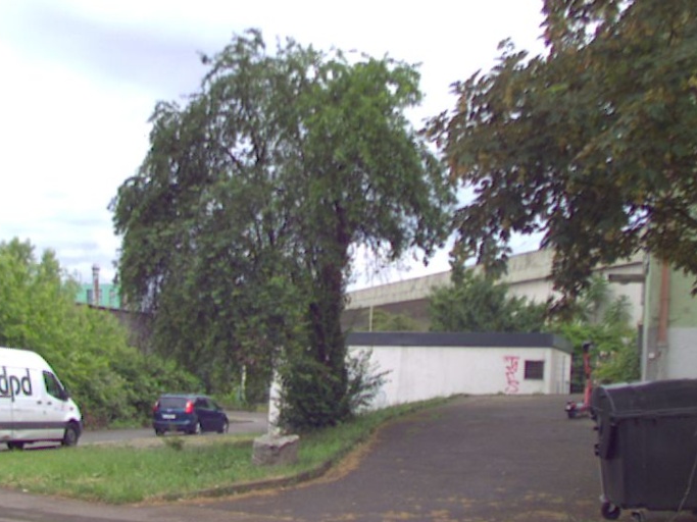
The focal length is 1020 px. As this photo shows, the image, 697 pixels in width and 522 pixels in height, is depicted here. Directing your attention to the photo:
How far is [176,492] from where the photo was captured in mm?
12872

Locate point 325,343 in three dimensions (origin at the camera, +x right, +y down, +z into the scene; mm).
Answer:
(-456, 1479, 18945)

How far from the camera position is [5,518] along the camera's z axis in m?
11.6

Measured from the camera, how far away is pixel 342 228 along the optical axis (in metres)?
18.8

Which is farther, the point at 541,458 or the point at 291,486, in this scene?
the point at 541,458

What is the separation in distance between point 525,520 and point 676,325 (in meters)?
6.51

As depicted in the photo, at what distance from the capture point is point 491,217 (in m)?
9.30

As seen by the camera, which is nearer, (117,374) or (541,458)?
(541,458)

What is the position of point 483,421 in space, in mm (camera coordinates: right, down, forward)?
(2266, 2680, 17570)

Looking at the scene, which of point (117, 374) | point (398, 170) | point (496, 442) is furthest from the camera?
point (117, 374)

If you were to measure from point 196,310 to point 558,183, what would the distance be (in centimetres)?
849

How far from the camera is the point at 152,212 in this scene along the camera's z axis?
18.7 m

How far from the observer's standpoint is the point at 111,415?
146 feet

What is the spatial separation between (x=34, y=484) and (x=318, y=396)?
5.96m

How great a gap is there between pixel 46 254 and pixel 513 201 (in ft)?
203

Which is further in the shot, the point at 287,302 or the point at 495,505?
the point at 287,302

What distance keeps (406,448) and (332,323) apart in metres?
3.94

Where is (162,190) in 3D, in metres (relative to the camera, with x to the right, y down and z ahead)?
(-3.38, -1.25, 18.40)

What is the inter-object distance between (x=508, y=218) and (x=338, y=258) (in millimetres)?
7891

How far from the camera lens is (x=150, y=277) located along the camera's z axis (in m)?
18.3

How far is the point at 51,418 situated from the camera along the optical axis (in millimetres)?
25908

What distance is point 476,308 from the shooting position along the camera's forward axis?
46874 mm

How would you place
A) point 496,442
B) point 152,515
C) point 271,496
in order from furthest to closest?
1. point 496,442
2. point 271,496
3. point 152,515
